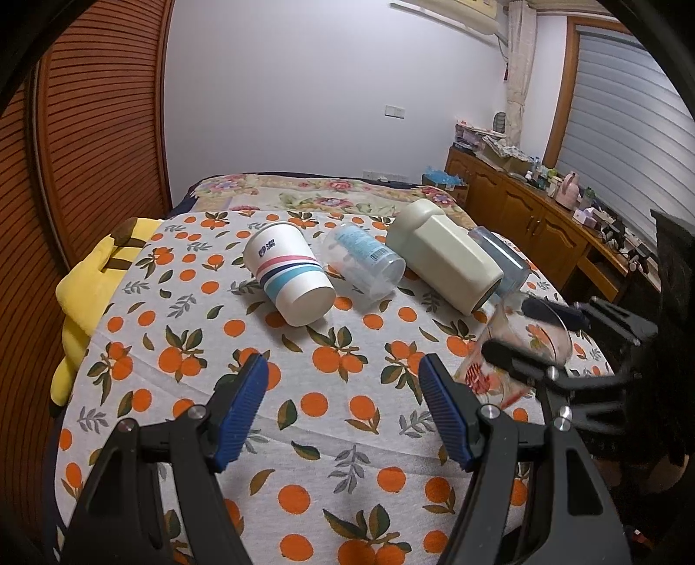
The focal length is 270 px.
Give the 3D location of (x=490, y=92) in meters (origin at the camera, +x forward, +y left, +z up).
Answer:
(1.696, -1.346, 1.815)

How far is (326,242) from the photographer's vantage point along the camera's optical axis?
292 mm

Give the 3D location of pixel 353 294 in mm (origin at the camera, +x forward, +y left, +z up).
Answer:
(293, -9, -7)

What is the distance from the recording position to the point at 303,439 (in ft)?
0.545

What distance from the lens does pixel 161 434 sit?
0.203ft

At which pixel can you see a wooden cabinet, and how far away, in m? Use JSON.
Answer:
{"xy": [542, 226], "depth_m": 1.231}

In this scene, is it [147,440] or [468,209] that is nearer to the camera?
[147,440]

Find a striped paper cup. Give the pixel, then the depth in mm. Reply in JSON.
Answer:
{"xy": [288, 273], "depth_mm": 222}

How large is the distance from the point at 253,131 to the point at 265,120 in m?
0.132

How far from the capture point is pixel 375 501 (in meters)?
0.137

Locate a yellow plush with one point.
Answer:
[87, 283]

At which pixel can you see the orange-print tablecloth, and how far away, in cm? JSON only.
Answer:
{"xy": [216, 347], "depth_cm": 21.1}

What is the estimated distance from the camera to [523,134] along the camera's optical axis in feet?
5.218

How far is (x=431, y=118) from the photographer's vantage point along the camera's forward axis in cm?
186.9

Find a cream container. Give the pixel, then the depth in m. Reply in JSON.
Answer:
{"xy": [447, 265], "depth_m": 0.272}

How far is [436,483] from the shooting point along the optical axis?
0.487ft

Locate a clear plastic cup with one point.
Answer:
(365, 260)

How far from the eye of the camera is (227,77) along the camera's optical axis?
1.359 metres

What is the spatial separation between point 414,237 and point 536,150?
2160 mm

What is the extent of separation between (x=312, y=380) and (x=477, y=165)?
212.9cm

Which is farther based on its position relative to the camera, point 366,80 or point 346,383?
point 366,80

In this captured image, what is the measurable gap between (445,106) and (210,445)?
2541 mm

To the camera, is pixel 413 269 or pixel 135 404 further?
pixel 413 269
